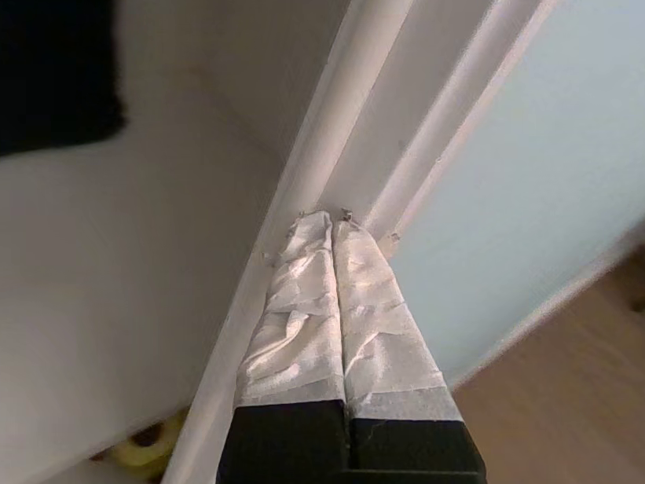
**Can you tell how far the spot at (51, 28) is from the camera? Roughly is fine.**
64 cm

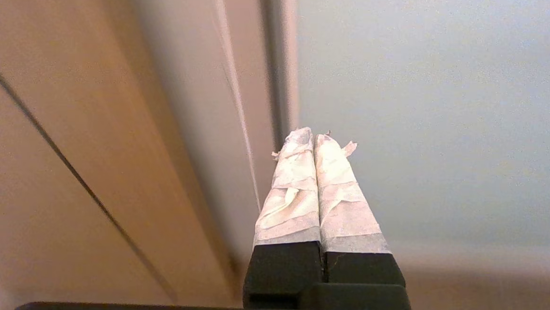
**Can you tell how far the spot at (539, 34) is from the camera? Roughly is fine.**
41 cm

